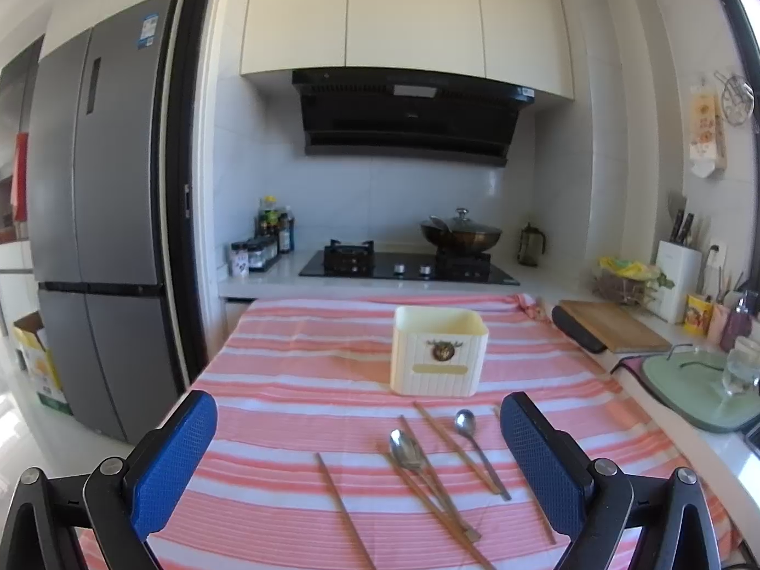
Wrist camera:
Operator: Measured from the fridge at (96, 111), is the utensil box at (440, 346) up or down in the camera frame?
Robot: Down
Operator: Toward the stove at (339, 260), how far does the utensil box at (440, 346) need to go in each camera direction: left/right, up/down, forward/back? In mm, please. A rough figure will do.
Robot: 198 millimeters left, 216 millimeters up, 678 millimeters forward
Operator: To bring the wok at (458, 235) to the fridge at (96, 111), is the motion to the right or to the left in the image?
Robot: Left
